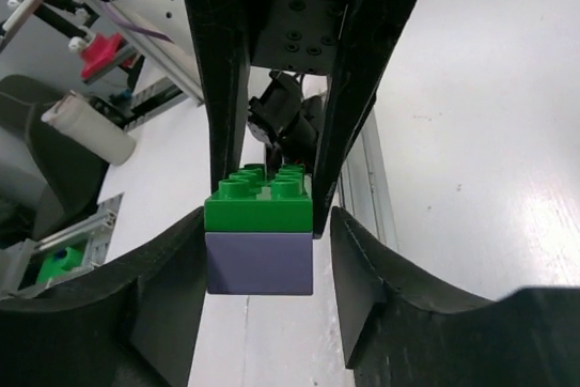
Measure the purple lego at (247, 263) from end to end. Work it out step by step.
Real span: about 3.1 cm
Endpoints: (207, 263), (312, 264)
Span in the image = sqrt((312 - 207)^2 + (264 - 263)^2) = 105 px
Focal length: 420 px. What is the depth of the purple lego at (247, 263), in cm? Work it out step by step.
Distance = focal length * real span / span in the image = 420 * 3.1 / 105 = 12.4 cm
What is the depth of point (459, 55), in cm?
59.9
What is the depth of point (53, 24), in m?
1.434
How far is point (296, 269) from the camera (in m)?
0.126
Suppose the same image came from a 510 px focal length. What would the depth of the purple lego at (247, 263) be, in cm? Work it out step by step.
Distance = focal length * real span / span in the image = 510 * 3.1 / 105 = 15.1 cm
